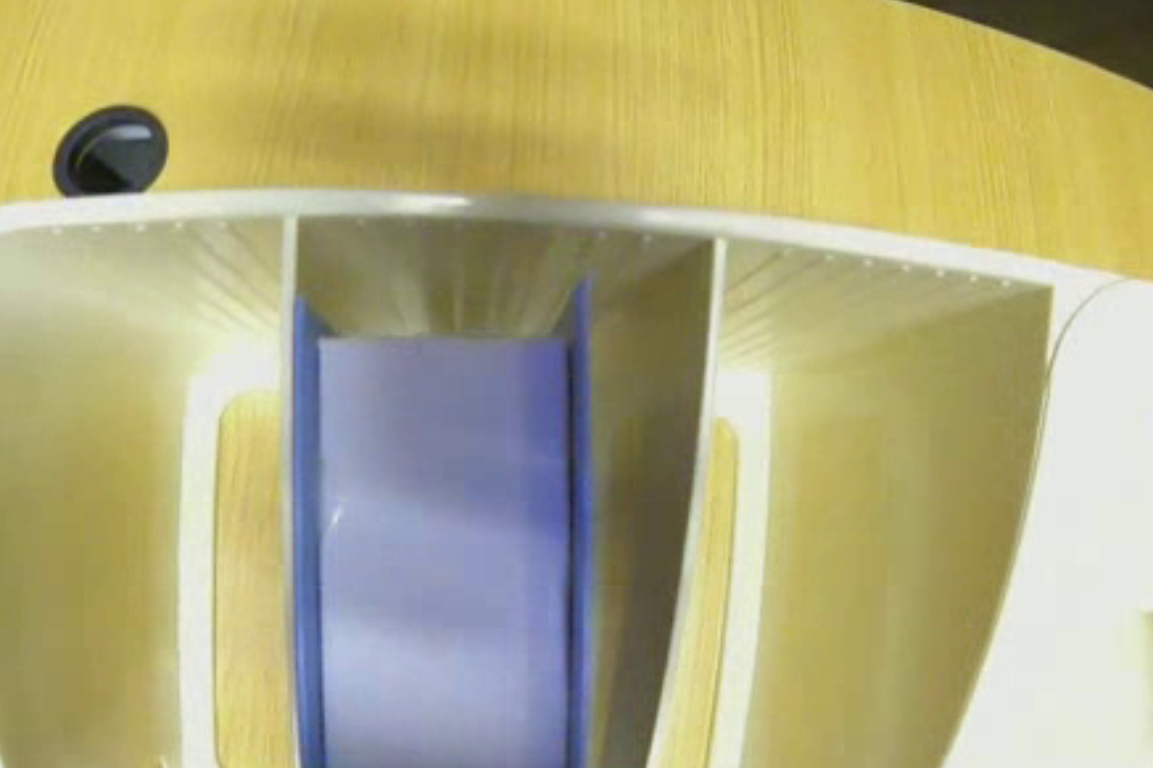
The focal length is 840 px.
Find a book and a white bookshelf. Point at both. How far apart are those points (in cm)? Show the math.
Book: pixel (444, 692), depth ≈ 11.5 cm
White bookshelf: pixel (40, 587), depth ≈ 21.0 cm
Gap across the image ≈ 11.2 cm
Depth gap = 21.0 - 11.5 = 9.5 cm
Total distance = sqrt(gap across the image^2 + depth gap^2) = sqrt(11.2^2 + 9.5^2) = 14.7 cm
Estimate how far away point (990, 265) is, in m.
0.137
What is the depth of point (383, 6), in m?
0.307
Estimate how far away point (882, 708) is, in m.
0.214
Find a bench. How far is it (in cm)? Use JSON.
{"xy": [410, 59], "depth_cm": 30.9}
